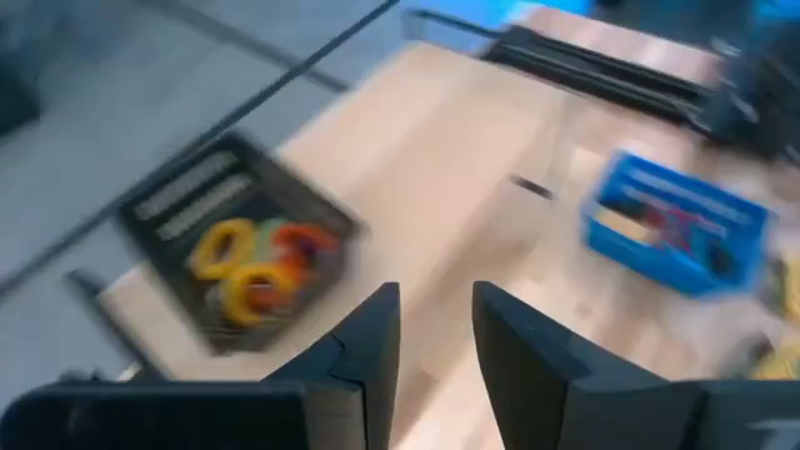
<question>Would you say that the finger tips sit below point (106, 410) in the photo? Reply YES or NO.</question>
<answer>NO</answer>
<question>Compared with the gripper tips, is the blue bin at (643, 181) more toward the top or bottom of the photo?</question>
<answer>top</answer>
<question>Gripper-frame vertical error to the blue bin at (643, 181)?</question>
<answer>down: 5.1 centimeters</answer>
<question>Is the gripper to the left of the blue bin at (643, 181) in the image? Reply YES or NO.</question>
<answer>YES</answer>
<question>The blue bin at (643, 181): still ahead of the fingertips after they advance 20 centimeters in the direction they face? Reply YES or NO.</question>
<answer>YES</answer>
